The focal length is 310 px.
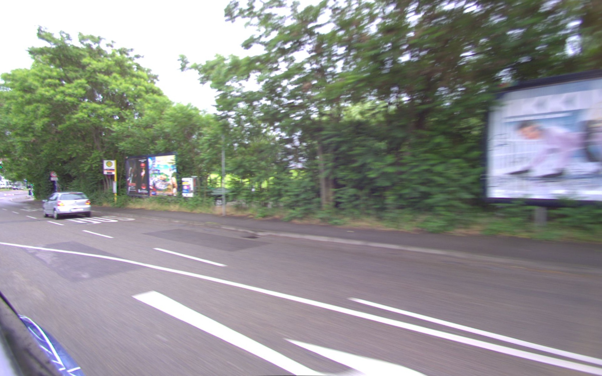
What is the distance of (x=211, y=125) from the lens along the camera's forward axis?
15.6m

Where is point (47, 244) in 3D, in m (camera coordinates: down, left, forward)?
(1.69, 7.46, 9.38)

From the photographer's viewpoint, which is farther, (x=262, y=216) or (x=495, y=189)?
(x=262, y=216)

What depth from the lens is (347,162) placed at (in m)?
10.4

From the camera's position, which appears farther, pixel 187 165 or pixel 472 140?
pixel 187 165

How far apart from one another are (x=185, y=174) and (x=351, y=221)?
38.3 feet

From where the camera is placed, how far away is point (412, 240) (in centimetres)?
787

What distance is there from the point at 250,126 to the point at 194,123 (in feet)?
11.9

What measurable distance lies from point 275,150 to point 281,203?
2502mm

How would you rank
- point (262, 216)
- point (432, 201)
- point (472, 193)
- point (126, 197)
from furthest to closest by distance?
point (126, 197) > point (262, 216) > point (432, 201) > point (472, 193)

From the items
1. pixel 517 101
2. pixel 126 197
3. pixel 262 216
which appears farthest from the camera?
pixel 126 197

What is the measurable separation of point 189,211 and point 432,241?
12424 millimetres

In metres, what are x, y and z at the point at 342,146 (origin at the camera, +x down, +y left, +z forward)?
(-1.24, -1.46, 9.81)

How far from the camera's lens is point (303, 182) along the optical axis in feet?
43.4

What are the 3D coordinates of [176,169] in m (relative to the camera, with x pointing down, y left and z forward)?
(-0.97, 6.68, 17.50)

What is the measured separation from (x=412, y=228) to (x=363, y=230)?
1.37 meters

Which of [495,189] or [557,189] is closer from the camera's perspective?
[557,189]

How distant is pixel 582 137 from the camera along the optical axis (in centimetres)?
667

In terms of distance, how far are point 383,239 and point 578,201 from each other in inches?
165

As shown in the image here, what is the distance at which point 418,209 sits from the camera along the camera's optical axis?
920 centimetres

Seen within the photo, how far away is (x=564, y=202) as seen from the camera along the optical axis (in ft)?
22.5

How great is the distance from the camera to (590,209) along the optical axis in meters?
6.59

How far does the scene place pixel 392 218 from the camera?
9022mm
